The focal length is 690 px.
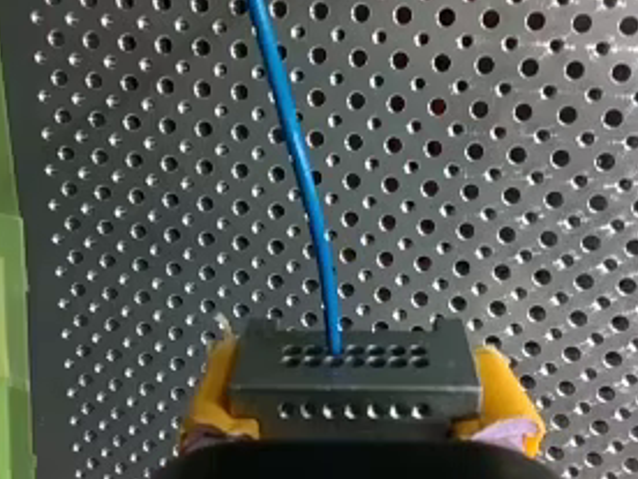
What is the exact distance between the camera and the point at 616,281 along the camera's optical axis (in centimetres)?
34.0

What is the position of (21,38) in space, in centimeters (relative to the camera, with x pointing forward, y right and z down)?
(37.9, -15.6, -10.6)

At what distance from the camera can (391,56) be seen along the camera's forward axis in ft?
1.10

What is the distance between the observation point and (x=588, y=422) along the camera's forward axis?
1.198 feet

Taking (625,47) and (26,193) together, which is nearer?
(625,47)

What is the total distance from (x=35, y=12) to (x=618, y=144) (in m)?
0.30

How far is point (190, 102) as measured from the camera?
1.202 feet

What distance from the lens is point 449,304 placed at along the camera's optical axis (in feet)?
1.20

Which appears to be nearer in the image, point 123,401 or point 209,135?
point 209,135

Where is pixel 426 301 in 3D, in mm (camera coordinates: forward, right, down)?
(371, 58, 34)

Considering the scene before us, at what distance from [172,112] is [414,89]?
0.13 m

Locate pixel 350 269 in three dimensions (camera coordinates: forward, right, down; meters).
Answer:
(0.372, 0.017, 0.016)

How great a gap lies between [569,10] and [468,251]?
0.12m

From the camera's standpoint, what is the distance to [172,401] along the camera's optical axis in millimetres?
425

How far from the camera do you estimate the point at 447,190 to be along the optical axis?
348 mm

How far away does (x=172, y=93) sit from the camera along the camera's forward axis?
1.205ft

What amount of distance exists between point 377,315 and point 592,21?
177mm

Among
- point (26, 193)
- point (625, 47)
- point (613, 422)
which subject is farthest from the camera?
point (26, 193)

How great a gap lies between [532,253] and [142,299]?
223 millimetres

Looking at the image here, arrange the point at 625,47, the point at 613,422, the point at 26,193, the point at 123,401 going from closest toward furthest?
the point at 625,47 → the point at 613,422 → the point at 26,193 → the point at 123,401

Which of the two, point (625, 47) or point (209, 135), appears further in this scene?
point (209, 135)

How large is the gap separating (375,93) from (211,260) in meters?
0.13

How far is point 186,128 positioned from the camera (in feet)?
1.22
